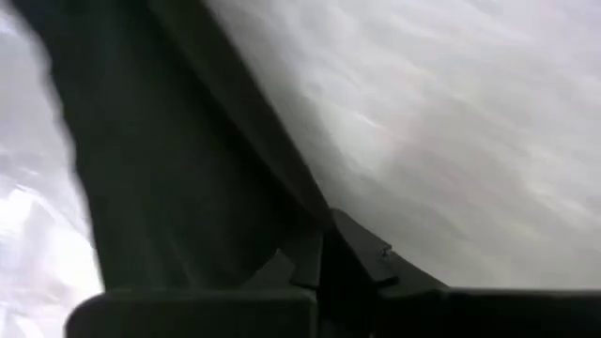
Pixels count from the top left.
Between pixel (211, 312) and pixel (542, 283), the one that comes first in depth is pixel (211, 312).
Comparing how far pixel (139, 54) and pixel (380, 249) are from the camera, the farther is pixel (139, 54).
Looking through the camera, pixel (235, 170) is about 14.5 cm away.
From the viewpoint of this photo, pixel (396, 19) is 11.1 cm away.
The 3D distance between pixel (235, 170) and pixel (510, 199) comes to 11.2 cm.
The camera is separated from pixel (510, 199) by 10.4 cm.
